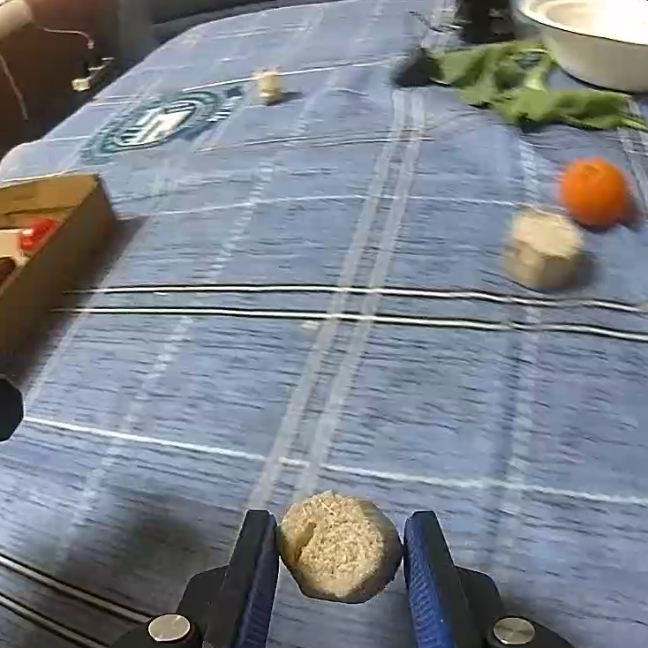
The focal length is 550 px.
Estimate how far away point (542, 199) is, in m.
0.246
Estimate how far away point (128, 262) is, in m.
0.288
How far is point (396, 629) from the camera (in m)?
0.144
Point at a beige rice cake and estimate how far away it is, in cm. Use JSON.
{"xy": [339, 546], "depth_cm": 11.3}
